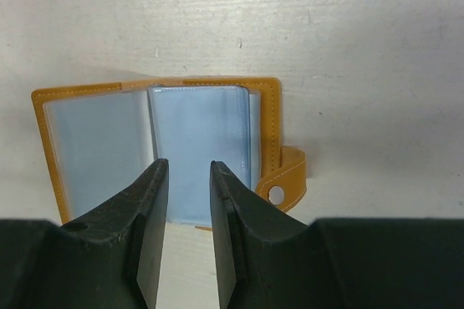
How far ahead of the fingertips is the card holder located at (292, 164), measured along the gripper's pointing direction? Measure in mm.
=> 16
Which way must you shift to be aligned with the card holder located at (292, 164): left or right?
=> right
